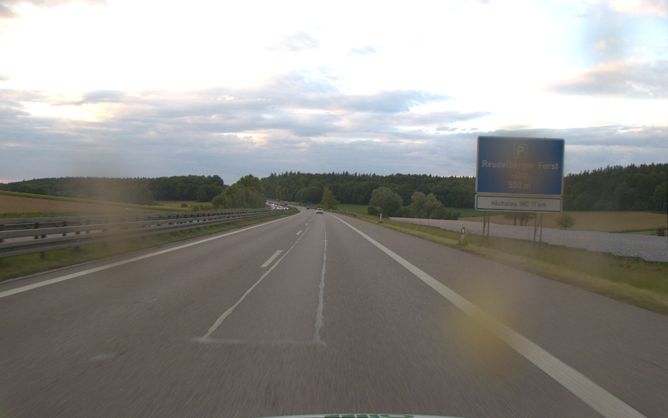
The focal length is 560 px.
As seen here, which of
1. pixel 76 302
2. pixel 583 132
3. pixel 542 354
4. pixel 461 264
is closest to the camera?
pixel 542 354

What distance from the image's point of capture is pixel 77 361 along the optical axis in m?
5.58

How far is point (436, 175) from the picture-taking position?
26.4m

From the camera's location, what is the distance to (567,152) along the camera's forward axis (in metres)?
25.3

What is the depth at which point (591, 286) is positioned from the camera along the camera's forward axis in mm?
11387

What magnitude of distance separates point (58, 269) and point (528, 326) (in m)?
11.0

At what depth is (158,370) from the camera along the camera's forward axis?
5.29 m

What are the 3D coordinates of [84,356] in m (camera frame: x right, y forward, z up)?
(-2.58, 5.69, -1.46)

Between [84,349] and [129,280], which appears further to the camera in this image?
[129,280]

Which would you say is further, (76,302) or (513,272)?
(513,272)

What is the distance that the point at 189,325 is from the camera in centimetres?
725

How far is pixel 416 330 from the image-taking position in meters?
7.10

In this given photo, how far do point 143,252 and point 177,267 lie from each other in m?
5.73

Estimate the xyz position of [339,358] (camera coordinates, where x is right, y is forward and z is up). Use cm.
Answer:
(0, 577, -149)

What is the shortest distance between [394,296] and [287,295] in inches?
73.5

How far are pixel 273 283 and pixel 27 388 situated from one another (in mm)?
6699

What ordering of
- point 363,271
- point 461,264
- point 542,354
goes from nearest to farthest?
1. point 542,354
2. point 363,271
3. point 461,264

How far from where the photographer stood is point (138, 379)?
5019mm

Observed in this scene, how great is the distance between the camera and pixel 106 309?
831cm

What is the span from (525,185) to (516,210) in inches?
45.9

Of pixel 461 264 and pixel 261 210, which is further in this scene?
pixel 261 210

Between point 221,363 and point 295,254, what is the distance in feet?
43.0

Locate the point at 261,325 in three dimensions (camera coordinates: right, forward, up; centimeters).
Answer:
(-102, 727, -148)
